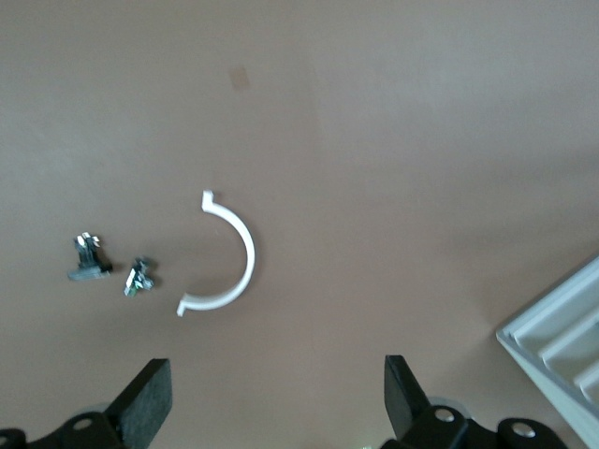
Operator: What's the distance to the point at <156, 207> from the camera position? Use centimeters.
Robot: 54.0
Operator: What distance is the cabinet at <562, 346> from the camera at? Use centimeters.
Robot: 49.6
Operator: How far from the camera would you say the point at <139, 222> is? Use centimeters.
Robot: 54.4
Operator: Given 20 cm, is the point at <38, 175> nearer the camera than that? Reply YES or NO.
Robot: NO
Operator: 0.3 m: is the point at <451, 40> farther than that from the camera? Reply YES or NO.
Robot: YES
